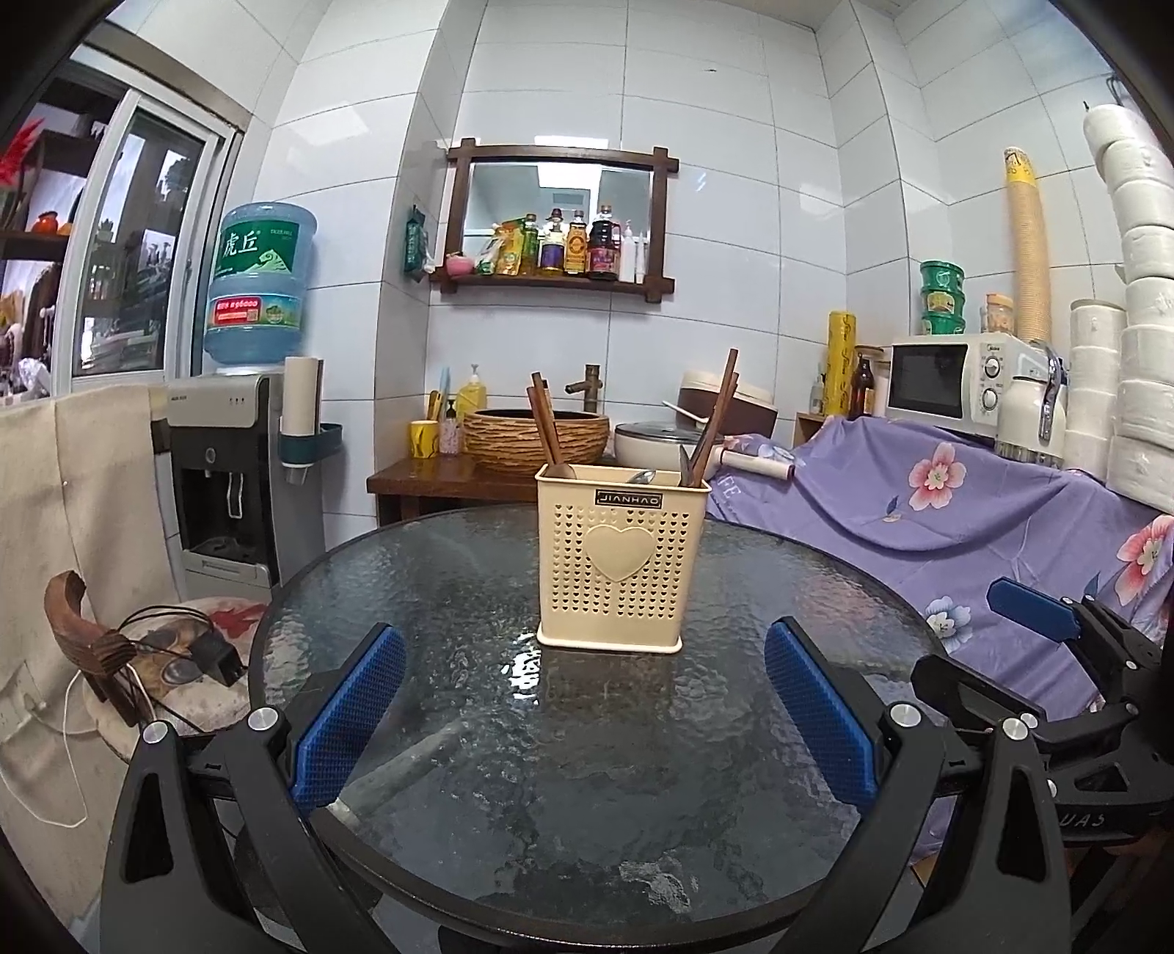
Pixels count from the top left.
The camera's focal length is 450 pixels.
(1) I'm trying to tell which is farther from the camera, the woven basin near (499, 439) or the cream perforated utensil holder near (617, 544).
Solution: The woven basin.
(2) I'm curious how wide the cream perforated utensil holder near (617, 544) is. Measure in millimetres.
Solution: About 131mm.
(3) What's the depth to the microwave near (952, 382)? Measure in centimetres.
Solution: About 81cm.
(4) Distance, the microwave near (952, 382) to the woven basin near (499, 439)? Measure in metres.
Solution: About 1.14m.
